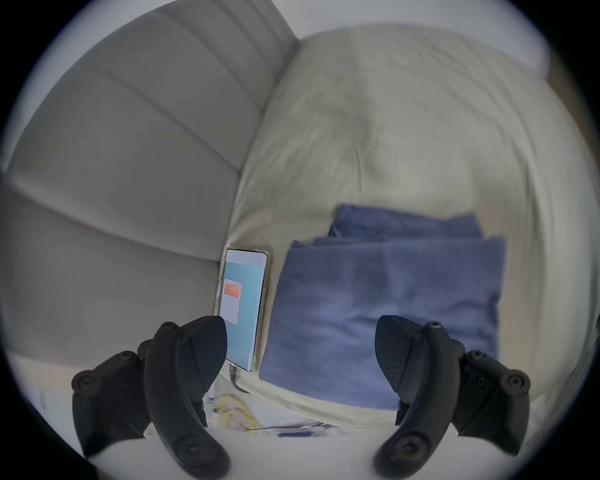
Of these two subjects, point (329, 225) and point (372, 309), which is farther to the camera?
point (329, 225)

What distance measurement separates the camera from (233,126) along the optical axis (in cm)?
26.6

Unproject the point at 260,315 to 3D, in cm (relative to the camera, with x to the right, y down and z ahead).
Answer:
(-5.1, 9.5, 21.0)

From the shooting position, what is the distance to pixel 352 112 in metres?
0.24

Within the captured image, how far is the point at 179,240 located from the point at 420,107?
1.373ft

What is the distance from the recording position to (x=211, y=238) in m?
0.25

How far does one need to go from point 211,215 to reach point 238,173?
0.10 meters

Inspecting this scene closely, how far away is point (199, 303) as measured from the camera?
0.766 feet

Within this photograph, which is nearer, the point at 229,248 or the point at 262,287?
the point at 262,287

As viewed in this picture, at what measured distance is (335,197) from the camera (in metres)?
0.22

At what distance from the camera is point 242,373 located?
8.14 inches

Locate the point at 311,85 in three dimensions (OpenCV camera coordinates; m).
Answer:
(0.025, -0.352, 0.301)

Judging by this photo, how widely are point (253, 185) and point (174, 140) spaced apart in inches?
5.74

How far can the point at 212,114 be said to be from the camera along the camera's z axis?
0.22 m

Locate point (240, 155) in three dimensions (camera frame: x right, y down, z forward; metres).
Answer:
(-0.111, -0.160, 0.296)

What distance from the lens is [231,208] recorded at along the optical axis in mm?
288

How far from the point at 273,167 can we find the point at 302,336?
24.8 centimetres

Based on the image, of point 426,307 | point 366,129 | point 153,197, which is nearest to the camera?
point 426,307

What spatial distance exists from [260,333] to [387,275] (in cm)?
17.0

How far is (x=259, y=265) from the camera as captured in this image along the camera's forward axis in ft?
0.73

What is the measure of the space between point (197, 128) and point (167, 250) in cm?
18.0

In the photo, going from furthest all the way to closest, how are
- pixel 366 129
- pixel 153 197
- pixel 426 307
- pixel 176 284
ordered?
pixel 366 129 > pixel 176 284 > pixel 153 197 > pixel 426 307
